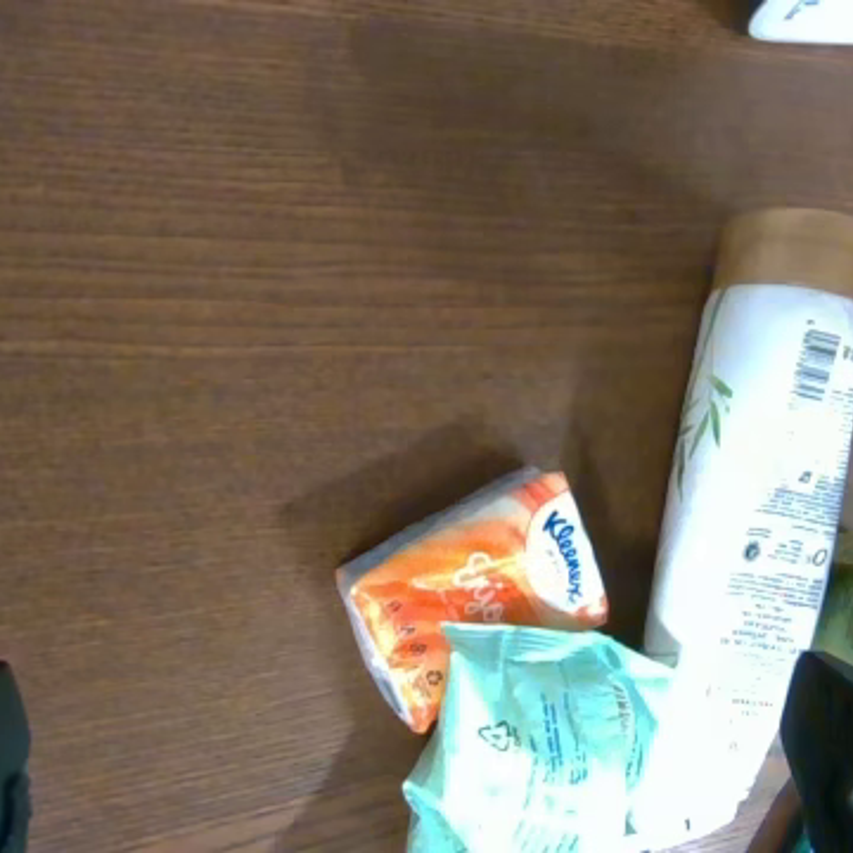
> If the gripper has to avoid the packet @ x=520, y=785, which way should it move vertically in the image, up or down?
Up.
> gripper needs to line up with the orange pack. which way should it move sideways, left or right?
Right.
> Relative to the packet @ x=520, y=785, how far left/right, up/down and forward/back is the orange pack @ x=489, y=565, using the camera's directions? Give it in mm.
7 millimetres left, 59 millimetres up, 12 millimetres forward.
